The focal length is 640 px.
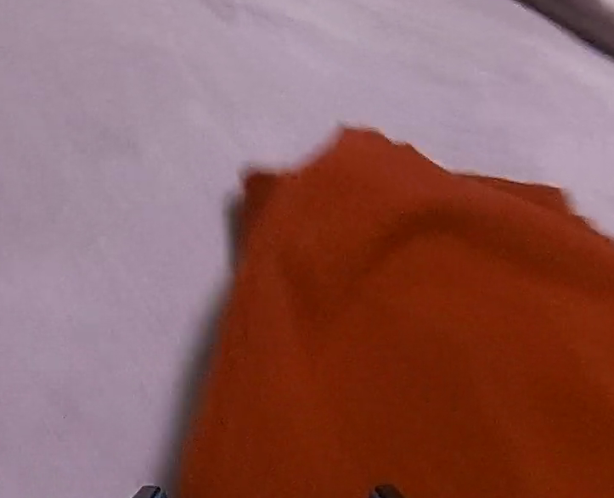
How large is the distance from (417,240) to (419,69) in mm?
215

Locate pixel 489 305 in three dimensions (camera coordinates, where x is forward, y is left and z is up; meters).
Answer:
(0.221, -0.066, -0.019)

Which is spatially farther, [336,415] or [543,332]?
[543,332]

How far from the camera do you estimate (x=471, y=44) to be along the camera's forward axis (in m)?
0.48

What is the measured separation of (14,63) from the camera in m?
0.28

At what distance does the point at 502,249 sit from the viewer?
0.792 ft

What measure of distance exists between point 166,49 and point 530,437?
0.26 m

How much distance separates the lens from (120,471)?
0.16m

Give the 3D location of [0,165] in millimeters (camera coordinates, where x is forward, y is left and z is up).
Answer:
(228, 119, 36)

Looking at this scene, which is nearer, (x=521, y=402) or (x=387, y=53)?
(x=521, y=402)

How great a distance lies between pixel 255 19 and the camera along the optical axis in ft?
1.26

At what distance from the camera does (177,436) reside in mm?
177

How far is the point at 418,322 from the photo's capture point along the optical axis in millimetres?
207

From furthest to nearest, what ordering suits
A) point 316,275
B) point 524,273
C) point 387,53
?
point 387,53 > point 524,273 > point 316,275

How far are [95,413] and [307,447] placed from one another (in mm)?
65

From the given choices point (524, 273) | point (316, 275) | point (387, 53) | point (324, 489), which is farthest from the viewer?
point (387, 53)

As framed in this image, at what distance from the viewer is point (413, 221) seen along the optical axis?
232 millimetres

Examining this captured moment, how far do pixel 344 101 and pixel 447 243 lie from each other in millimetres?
137

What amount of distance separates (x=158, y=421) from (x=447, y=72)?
33.3cm

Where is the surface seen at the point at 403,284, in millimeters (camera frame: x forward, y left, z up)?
(217, -33, -12)

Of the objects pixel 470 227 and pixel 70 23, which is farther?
pixel 70 23

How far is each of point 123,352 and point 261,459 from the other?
0.07m

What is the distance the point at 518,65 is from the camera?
1.608 feet
